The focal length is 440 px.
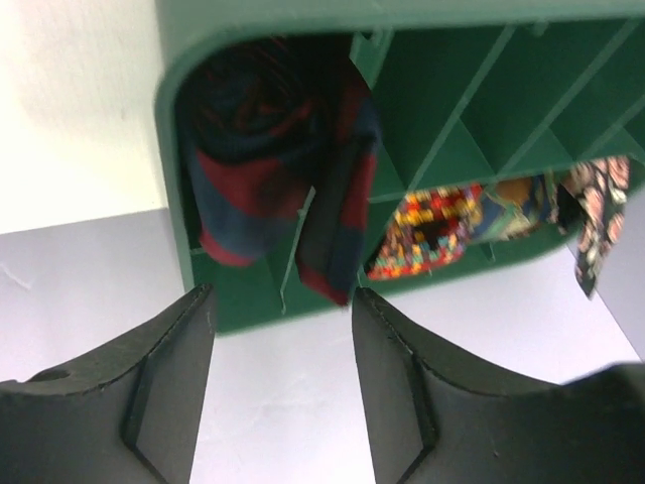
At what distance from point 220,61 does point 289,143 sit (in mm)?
42

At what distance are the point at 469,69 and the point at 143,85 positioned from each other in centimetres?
14.4

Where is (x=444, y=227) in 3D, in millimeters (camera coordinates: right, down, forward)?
(72, -9, 267)

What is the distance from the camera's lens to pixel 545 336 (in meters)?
0.366

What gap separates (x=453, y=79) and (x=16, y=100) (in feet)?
0.624

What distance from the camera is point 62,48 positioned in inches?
6.74

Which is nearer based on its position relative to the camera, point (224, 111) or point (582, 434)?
point (582, 434)

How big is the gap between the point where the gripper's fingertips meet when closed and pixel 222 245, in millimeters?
30

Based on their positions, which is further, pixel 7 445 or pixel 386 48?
pixel 386 48

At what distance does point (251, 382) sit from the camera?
0.959 feet

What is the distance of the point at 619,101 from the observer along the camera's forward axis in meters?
0.242

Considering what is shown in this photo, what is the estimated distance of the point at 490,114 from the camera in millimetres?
246

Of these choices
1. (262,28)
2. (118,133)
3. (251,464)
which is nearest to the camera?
(262,28)

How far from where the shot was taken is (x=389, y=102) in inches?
9.15

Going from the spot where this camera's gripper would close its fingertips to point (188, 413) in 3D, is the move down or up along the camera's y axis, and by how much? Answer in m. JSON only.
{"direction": "down", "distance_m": 0.026}

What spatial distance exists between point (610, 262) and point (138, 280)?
14.99 inches

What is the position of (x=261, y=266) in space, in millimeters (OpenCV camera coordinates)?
(-44, 18, 311)

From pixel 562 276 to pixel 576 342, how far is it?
6.2cm

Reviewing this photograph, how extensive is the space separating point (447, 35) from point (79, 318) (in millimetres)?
275

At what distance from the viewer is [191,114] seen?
0.446 ft

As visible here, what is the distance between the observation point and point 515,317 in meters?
0.370

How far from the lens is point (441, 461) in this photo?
67 millimetres

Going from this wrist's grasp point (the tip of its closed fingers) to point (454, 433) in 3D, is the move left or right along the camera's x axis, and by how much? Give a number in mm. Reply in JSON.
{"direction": "right", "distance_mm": 32}

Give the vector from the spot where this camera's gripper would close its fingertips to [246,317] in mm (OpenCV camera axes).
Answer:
(-38, 33, 144)

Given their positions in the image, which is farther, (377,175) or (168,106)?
(377,175)

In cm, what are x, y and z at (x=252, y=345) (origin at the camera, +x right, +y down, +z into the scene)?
(-5.0, 7.3, 30.6)

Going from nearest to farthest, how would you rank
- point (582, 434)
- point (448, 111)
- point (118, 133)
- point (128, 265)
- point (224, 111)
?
point (582, 434) < point (224, 111) < point (448, 111) < point (118, 133) < point (128, 265)
